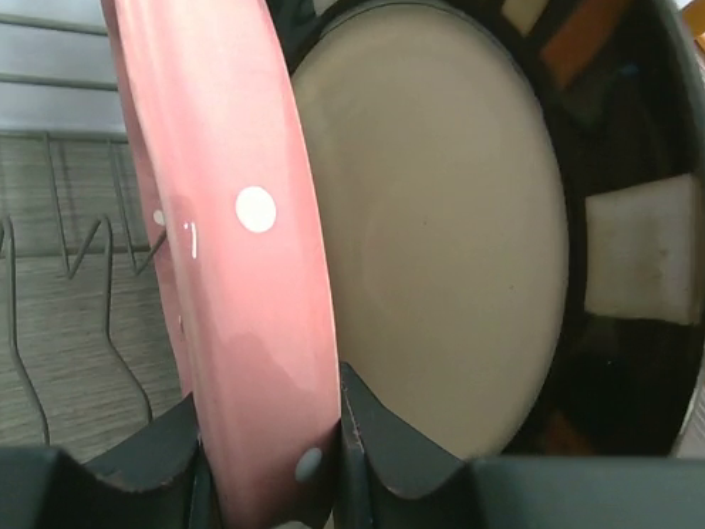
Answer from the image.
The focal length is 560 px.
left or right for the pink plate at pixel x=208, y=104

left

